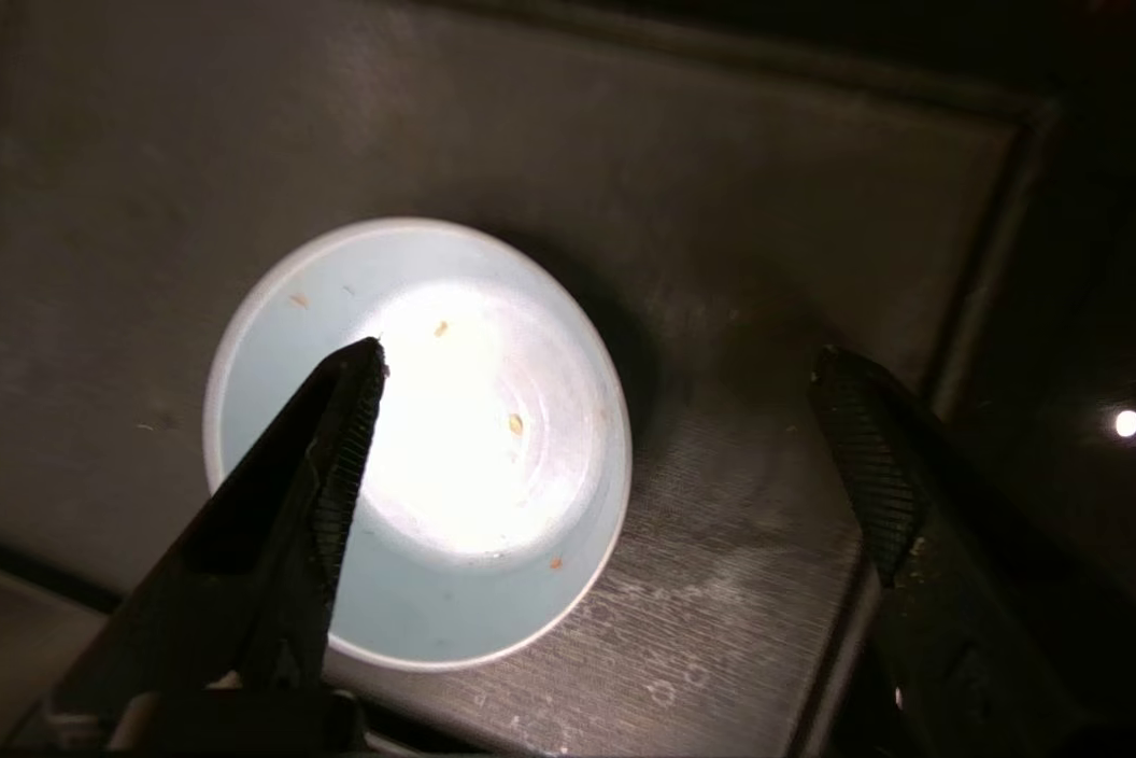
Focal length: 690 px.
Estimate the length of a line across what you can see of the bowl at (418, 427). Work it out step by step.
Physical span: about 13.1 cm
Edges: (287, 258), (563, 616)
Span in the image = sqrt((563 - 287)^2 + (616 - 258)^2) = 452 px
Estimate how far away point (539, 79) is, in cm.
22.1
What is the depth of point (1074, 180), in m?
0.194
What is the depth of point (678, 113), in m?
0.213
